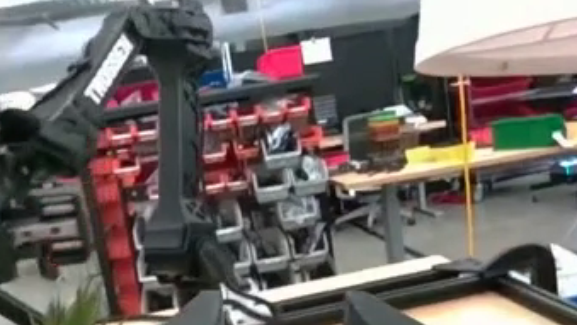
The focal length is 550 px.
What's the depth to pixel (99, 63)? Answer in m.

0.55 metres.

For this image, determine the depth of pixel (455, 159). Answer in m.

2.38 metres, roughly.

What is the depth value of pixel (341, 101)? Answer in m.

Somewhere near 5.04 metres.

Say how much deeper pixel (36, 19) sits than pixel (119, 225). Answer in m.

2.20 metres behind.

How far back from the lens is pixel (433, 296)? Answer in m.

That's 0.69 metres.

